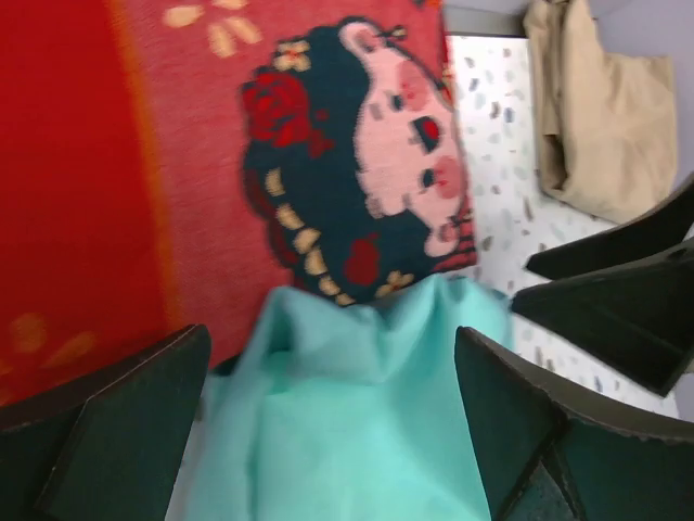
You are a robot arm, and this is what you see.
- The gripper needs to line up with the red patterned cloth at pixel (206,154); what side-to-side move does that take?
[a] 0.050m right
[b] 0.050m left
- b
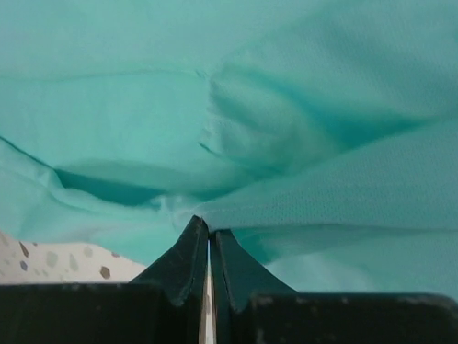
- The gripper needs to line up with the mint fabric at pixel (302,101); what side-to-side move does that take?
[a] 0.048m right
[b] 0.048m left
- a
